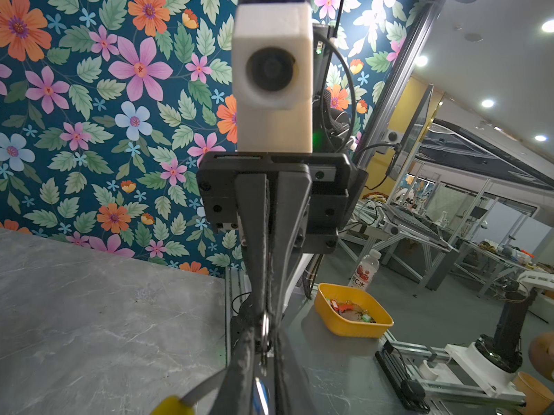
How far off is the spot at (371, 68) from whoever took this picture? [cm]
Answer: 68 cm
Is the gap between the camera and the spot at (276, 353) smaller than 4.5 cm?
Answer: no
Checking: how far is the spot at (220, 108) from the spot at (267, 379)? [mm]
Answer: 652 mm
